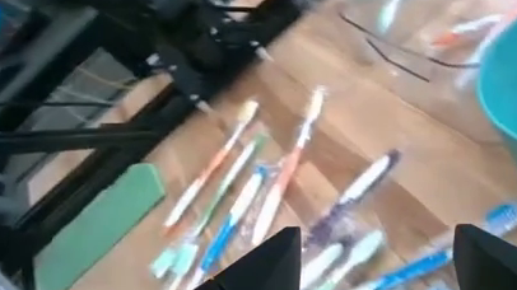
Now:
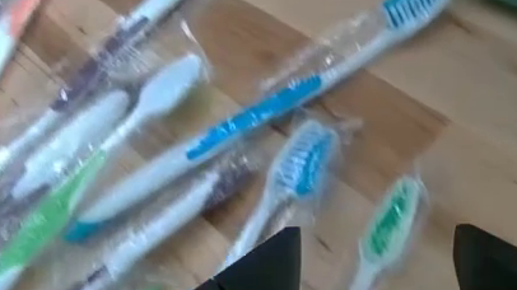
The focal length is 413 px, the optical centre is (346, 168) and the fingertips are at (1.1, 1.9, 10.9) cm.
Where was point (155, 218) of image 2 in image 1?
out of view
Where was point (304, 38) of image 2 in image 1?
[444, 225]
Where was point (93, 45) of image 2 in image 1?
[322, 209]
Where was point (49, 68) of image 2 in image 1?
[299, 219]
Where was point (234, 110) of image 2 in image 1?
[401, 264]
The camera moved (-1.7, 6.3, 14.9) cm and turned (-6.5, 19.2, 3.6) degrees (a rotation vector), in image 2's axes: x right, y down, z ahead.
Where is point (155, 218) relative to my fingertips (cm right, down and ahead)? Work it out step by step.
Match in image 1: out of view, so can't triangulate
Estimated depth ≈ 15.3 cm
Right of the camera = (x − centre x) × depth ÷ focal length = (155 − 346) × 15.3 ÷ 413 = -7.1 cm
Down from the camera = (y − centre y) × depth ÷ focal length = (218 − 168) × 15.3 ÷ 413 = 1.9 cm
From the fingertips = (right, down, depth) − fingertips = (-7.1, 1.9, 15.3) − (1.1, 1.9, 10.9) = (-8.2, 0.0, 4.4) cm
Would closing now pinch that exact spot? no
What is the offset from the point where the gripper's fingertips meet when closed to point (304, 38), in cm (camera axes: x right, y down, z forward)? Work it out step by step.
Match in image 1: (444, 225)
Lens distortion: small
Without the rotation = (444, 225) rotated by (6.5, -19.2, -3.6) degrees = (305, 175)
Parallax in y = 175 − 38 = 137 px
Pixels from centre = 175 − 168 = 7 px
Depth = (focal length × move down − pixels from centre × move ahead) ÷ parallax = (413 × 6.3 − 7 × 14.9) ÷ 137 = (2601.9 − 104.3) ÷ 137 = 2497.6 ÷ 137 = 18.2 cm
Right of the camera = (x − centre x) × depth ÷ focal length = (304 − 346) × 18.2 ÷ 413 = -1.9 cm
Down from the camera = (y − centre y) × depth ÷ focal length = (38 − 168) × 18.2 ÷ 413 = -5.7 cm
From the fingertips = (right, down, depth) − fingertips = (-1.9, -5.7, 18.2) − (1.1, 1.9, 10.9) = (-3.0, -7.6, 7.3) cm
Would closing now pinch that exact spot? no
